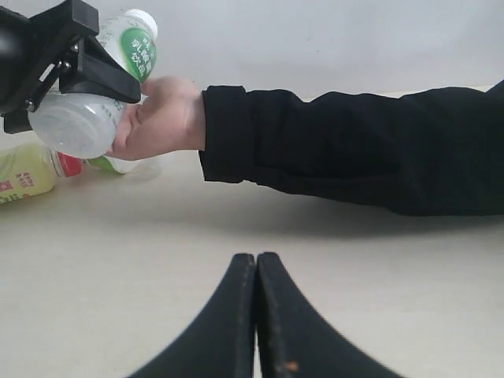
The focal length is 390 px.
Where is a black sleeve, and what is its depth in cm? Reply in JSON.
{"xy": [419, 153], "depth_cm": 32.3}
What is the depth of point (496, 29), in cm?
58.8
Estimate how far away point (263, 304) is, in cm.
9.3
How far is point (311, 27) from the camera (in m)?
0.588
